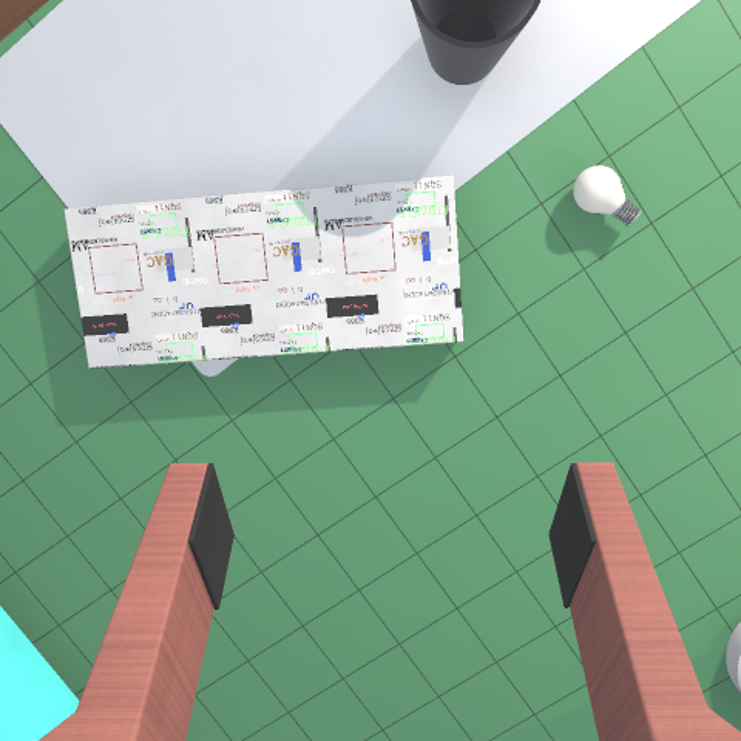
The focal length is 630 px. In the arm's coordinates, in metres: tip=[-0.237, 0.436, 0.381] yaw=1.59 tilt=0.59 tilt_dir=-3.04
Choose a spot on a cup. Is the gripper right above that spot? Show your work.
Cup: at (470, 27)
Going straight down, the gripper lands at: (415, 333)
Offset right in the image ≈ 0.035 m
Offset up in the image ≈ 0.200 m
Image right, in the arm's axes = (cos(yaw), sin(yaw)) = (cos(1.59), sin(1.59)) = (-0.019, 1.000)
Image up, in the arm's axes = (-sin(yaw), cos(yaw)) = (-1.000, -0.019)
Move = offset right × image right + offset up × image up = 0.035 × (-0.019, 1.000) + 0.200 × (-1.000, -0.019) = (-0.201, 0.031) m
Goal = tip + move = (-0.237, 0.436) + (-0.201, 0.031) = (-0.438, 0.467) m
Length of the move = √((-0.201)² + 0.031²) = 0.203 m
Lined up (within 0.02 m)? 0.203 ≥ 0.02, so no
